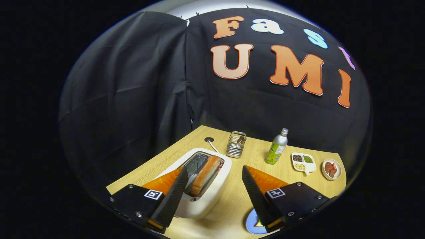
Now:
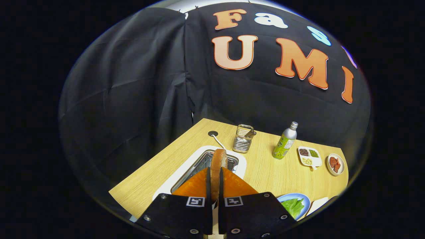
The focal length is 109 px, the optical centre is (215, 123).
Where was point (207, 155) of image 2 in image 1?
[198, 156]
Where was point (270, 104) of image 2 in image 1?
[265, 111]
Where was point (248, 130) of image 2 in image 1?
[239, 136]
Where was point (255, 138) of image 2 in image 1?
[249, 144]
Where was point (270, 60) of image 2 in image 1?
[265, 68]
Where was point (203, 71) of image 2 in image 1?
[202, 79]
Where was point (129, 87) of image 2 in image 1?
[132, 93]
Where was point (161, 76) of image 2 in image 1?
[162, 84]
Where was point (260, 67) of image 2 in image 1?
[255, 76]
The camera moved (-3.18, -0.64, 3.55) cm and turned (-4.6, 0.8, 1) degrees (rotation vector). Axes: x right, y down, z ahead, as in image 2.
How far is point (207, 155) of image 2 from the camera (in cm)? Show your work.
Same point in image 1: (198, 156)
Lens distortion: too large to triangulate
Depth by eye ≈ 23.4 cm
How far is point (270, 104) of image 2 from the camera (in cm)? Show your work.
Same point in image 1: (265, 111)
Lens distortion: too large to triangulate
Depth by eye ≈ 60.8 cm
